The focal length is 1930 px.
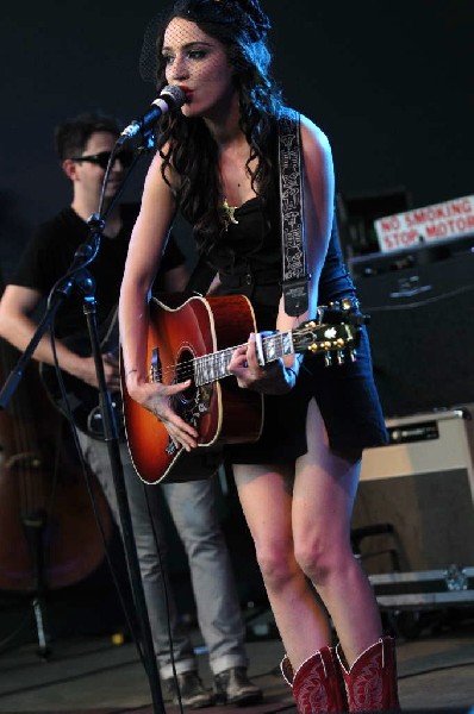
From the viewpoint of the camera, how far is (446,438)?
7.06 metres

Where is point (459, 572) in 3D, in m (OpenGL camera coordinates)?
(0.80, -0.78, -6.91)

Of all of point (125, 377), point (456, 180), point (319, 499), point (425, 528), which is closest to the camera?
point (319, 499)

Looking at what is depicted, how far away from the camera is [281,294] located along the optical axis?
4.39m

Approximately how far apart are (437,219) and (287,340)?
3.72 metres

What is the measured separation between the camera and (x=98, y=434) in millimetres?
6524

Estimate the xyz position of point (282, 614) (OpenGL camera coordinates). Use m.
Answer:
(0.10, -0.58, -4.35)

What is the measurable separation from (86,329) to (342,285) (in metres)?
2.43

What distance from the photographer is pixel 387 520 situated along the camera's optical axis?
24.1 feet

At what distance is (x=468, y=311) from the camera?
723 centimetres

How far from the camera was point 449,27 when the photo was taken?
9.87m

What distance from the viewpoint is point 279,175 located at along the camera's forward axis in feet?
14.2

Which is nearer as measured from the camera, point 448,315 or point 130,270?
point 130,270

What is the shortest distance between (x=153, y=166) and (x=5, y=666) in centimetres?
442

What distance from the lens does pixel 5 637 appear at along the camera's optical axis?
30.3 ft

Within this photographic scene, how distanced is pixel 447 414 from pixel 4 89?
337 cm

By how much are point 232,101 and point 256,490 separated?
35.5 inches

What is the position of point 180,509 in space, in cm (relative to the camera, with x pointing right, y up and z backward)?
(-19, -51, -636)

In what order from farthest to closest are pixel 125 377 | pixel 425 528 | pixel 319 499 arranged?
pixel 425 528 → pixel 125 377 → pixel 319 499

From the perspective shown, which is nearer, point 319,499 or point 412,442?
point 319,499

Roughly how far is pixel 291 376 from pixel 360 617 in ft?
1.92

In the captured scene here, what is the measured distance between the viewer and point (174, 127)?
460 cm

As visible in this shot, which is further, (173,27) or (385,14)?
(385,14)
